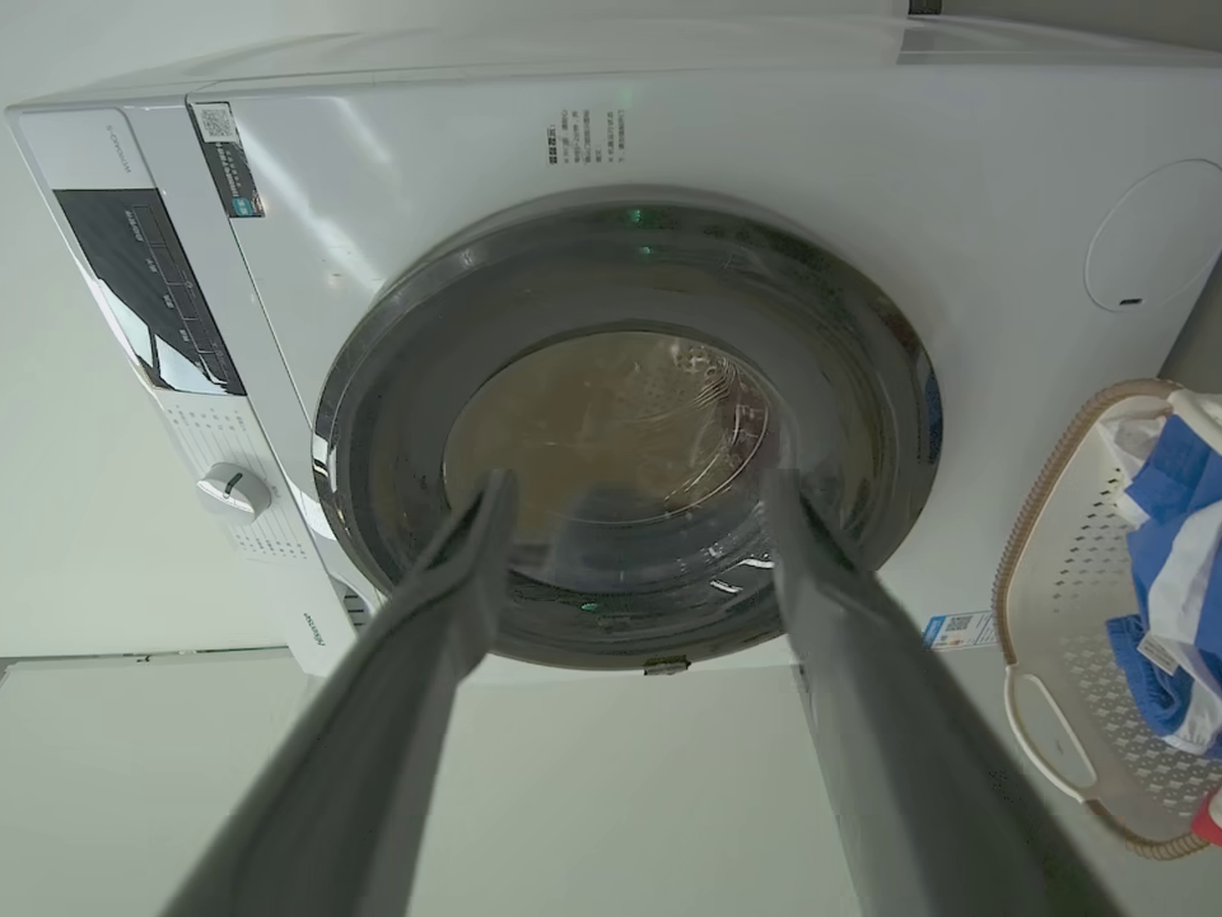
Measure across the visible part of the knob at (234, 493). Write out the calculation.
Actual size ≈ 5.2 cm
Opposite edges: (210, 469), (256, 515)
Size in pixels = √((256 − 210)² + (515 − 469)²) = 65 px
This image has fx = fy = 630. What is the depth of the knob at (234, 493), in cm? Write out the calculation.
Depth = focal length × actual size ÷ size in pixels = 630 × 5.2 ÷ 65 = 50.4 cm
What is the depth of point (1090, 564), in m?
0.54
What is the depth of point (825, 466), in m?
0.50
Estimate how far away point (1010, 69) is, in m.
0.36
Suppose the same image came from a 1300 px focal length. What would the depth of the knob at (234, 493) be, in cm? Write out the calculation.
Depth = focal length × actual size ÷ size in pixels = 1300 × 5.2 ÷ 65 = 104.0 cm
